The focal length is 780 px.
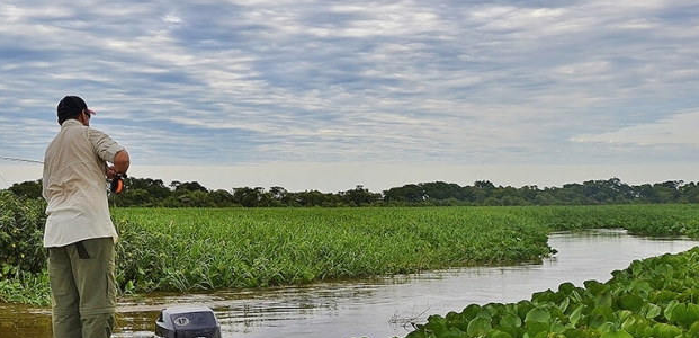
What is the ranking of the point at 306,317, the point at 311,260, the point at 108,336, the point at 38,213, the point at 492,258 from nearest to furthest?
the point at 108,336, the point at 306,317, the point at 38,213, the point at 311,260, the point at 492,258

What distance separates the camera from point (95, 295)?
13.8ft

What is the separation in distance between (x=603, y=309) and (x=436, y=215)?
62.3 ft

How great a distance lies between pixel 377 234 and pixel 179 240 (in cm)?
631

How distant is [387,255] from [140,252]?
4.64m

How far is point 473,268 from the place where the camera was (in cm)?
1379

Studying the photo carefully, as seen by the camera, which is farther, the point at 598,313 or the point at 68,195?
the point at 68,195

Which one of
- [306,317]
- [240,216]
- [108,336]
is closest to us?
[108,336]

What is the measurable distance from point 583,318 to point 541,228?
75.0 feet

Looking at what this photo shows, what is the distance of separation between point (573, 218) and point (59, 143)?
33837mm

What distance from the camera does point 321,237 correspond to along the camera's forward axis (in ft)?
42.2

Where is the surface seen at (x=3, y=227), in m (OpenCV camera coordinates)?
(-4.04, 0.68, 9.12)

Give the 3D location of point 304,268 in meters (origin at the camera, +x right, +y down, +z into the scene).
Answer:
(-0.63, 1.39, 10.89)

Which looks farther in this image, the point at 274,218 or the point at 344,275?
the point at 274,218

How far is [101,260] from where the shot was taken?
4.25m

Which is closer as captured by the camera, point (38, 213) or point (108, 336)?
point (108, 336)

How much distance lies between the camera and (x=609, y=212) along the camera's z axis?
40.4 meters

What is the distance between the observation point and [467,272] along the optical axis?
42.9 feet

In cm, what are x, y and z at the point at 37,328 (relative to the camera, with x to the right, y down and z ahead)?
(-267, 137, 669)

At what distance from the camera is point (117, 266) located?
9.24 m

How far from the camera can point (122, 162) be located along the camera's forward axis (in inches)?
169

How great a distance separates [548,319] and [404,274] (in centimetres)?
887

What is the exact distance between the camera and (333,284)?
35.3 feet
